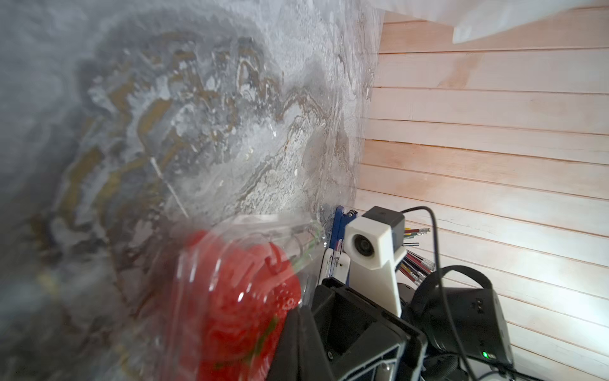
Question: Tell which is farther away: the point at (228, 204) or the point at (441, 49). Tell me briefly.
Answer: Looks like the point at (441, 49).

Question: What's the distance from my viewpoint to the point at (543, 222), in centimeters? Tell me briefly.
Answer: Roughly 48.2 centimetres from the viewpoint.

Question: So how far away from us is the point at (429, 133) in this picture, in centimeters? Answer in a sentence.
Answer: That's 51.5 centimetres.

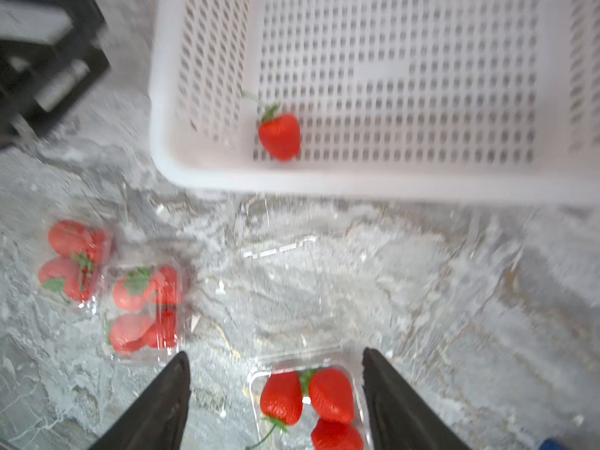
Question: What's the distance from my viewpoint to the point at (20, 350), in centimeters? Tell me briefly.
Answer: Roughly 31.6 centimetres from the viewpoint.

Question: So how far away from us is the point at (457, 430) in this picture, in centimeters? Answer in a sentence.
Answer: That's 23.5 centimetres.

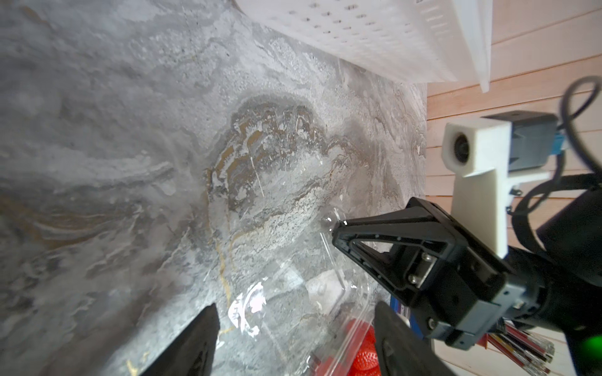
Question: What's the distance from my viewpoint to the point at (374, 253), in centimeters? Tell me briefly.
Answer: Roughly 17.5 centimetres from the viewpoint.

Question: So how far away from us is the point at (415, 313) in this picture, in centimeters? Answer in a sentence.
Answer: That's 16.2 centimetres.

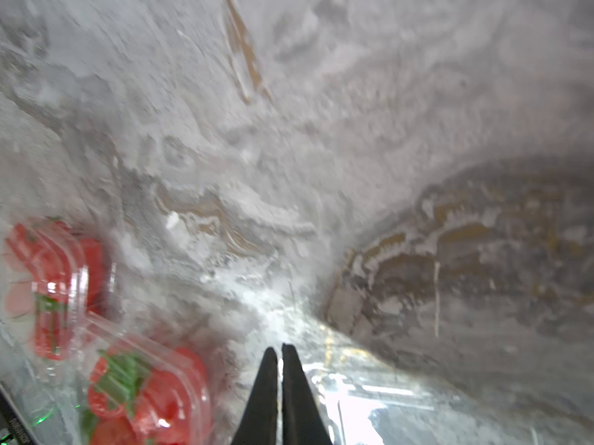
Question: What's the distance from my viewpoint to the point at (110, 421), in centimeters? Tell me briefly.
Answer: Roughly 12.8 centimetres from the viewpoint.

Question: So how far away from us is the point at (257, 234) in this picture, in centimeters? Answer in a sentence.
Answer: That's 12.2 centimetres.

